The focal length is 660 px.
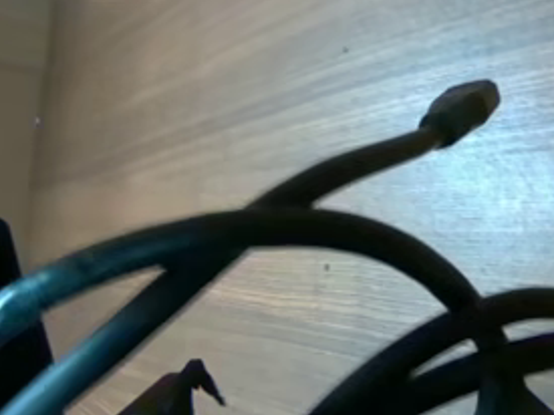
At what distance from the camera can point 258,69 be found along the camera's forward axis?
1.646 feet

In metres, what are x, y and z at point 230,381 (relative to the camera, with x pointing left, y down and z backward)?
(0.032, 0.128, -0.497)

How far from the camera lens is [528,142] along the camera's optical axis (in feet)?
0.996

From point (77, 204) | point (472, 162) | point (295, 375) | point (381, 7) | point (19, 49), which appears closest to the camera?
point (472, 162)

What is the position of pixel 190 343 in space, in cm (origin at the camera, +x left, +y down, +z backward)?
(6.8, 11.0, -54.8)

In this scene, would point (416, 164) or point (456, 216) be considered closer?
point (456, 216)

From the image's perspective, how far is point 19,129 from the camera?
92.6 centimetres

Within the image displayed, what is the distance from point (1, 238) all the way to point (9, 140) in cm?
78.8

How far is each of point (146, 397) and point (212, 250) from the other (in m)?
0.020

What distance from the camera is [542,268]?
29.3 cm

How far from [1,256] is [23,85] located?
80.4 cm

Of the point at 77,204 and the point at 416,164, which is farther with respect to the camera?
the point at 77,204

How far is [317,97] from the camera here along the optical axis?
0.440 metres

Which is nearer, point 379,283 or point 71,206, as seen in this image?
point 379,283

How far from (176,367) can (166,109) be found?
0.233 meters

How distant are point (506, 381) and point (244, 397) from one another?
412 millimetres

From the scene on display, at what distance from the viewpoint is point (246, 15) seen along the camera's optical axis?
0.522 m

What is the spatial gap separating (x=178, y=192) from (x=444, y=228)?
0.302 meters

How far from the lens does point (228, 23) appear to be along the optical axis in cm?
54.5

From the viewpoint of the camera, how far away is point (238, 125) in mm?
517

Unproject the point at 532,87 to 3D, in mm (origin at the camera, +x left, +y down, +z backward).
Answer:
(-125, -58, -304)

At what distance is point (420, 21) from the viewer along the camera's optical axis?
368 millimetres

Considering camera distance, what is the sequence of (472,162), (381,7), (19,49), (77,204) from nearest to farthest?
(472,162) < (381,7) < (77,204) < (19,49)
